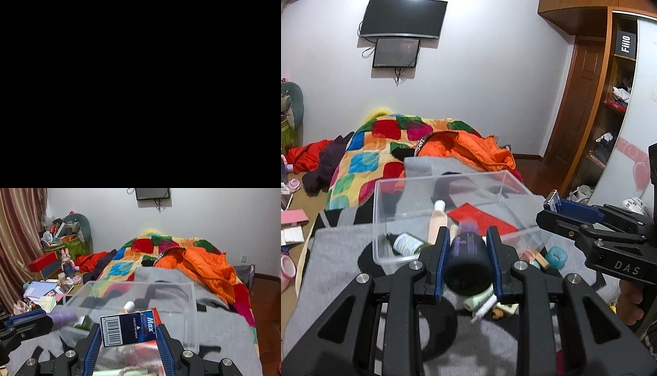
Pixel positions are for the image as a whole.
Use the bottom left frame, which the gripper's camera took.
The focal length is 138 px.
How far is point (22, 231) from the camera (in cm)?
130.3
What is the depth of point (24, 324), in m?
0.109
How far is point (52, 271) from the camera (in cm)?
119.6
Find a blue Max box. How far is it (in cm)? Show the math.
Position in the image: (128, 329)
Opposite edges: (129, 312), (133, 344)
Size in the image = sqrt((133 - 129)^2 + (344 - 312)^2) = 32 px
Real size ≈ 2.7 cm
Distance from the camera = focal length * real size / size in the image = 138 * 2.7 / 32 = 11.6 cm
